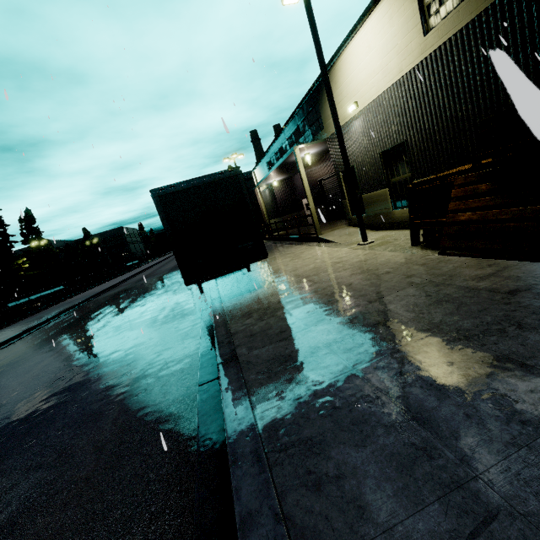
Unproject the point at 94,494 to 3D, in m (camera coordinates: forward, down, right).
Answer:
(2.93, 2.43, -1.91)

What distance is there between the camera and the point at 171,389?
15.1 ft

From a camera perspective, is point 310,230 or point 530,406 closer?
point 530,406

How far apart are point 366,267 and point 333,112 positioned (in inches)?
260

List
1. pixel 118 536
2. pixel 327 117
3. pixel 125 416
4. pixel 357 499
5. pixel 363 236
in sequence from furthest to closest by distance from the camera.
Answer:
pixel 327 117 → pixel 363 236 → pixel 125 416 → pixel 118 536 → pixel 357 499

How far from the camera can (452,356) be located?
2891 mm

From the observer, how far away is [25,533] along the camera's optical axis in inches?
106

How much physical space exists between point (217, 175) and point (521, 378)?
757 cm

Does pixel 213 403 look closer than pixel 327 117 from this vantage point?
Yes

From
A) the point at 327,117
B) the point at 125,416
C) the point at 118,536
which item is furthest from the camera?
the point at 327,117

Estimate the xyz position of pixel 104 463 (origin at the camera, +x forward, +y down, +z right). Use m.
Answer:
(3.34, 2.39, -2.05)

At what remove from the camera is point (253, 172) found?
31.8 metres

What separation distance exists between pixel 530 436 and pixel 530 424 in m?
0.11

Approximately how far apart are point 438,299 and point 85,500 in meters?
5.19

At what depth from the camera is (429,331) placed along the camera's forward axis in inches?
137

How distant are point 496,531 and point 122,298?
2109 centimetres

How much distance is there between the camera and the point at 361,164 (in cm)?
1281

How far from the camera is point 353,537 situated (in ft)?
5.38

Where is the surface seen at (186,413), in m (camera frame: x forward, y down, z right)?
(3.82, 2.02, -1.18)

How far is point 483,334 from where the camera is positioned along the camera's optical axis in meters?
3.08

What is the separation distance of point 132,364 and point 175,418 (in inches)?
124

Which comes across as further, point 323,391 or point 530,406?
point 323,391

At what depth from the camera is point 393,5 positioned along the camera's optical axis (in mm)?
8641
